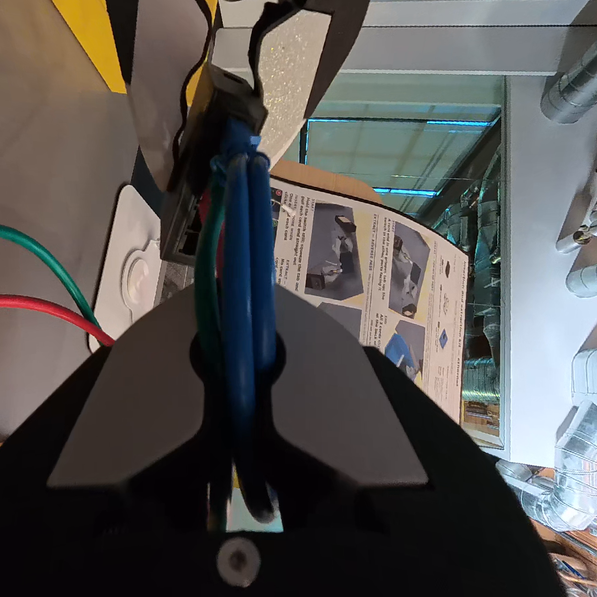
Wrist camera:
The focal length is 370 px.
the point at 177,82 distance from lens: 0.15 meters
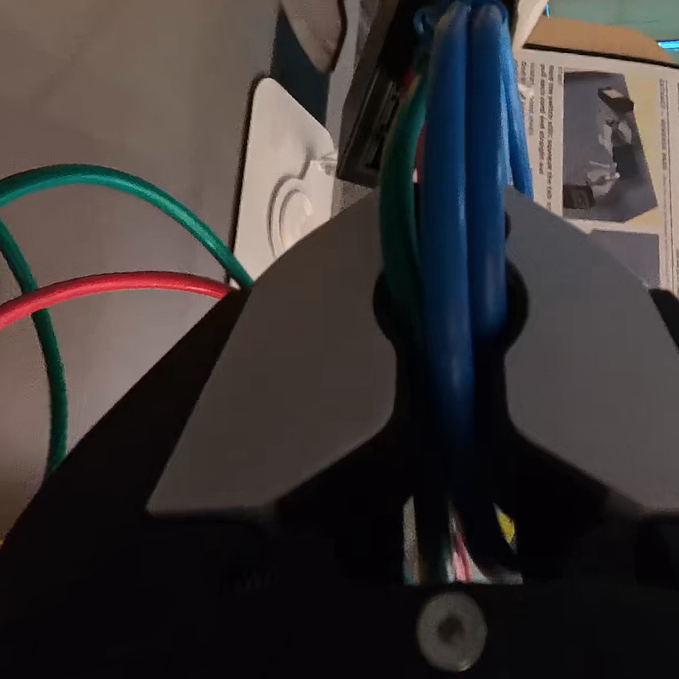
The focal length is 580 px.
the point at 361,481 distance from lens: 0.07 meters
